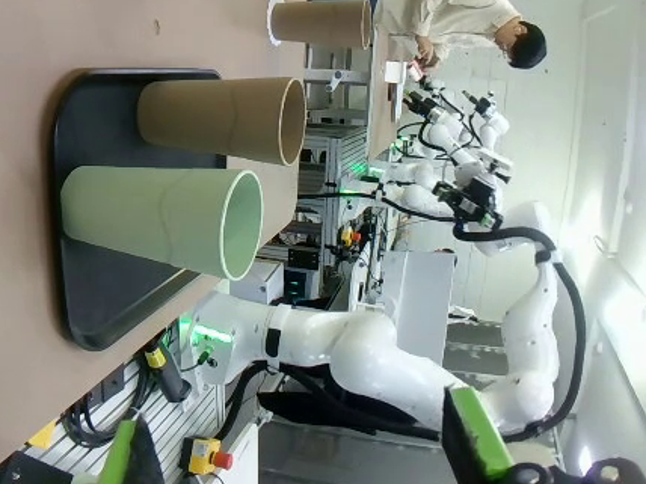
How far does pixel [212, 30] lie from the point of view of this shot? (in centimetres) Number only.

65.7

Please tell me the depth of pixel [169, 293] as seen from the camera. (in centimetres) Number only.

63.3

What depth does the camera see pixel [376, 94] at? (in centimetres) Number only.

235.3

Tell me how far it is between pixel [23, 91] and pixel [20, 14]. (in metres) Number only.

0.059

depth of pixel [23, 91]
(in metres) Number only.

0.359

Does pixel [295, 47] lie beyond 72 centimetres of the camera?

yes

